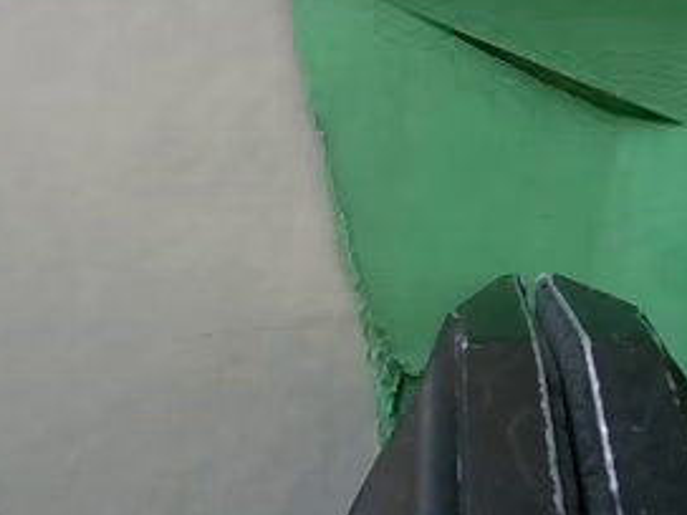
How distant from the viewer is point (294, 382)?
10.0 cm

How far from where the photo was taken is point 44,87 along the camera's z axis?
0.12 meters

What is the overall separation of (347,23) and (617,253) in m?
0.04

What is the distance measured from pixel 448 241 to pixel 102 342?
3.7 cm

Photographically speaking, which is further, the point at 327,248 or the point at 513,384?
the point at 327,248

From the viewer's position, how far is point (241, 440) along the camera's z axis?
98mm

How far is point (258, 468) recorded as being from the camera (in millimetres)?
96

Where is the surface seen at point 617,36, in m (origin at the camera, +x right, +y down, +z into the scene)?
(0.032, -0.026, 0.114)

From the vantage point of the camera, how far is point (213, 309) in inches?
4.10

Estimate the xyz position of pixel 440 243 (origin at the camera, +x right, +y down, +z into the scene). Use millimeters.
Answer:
(10, -2, 106)

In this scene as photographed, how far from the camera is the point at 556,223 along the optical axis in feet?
0.35

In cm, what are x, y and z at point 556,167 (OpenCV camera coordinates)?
(2.4, -1.0, 11.1)

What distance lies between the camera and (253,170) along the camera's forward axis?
112mm

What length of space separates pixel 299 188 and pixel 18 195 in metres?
0.03

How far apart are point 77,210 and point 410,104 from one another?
38 mm

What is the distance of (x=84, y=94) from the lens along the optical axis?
118 millimetres

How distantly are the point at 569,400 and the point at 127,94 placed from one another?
0.223ft

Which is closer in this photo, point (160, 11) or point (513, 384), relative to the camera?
point (513, 384)

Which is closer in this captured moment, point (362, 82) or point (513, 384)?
point (513, 384)

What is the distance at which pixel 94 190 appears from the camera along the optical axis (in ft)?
0.37

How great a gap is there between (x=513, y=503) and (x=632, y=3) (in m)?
0.07
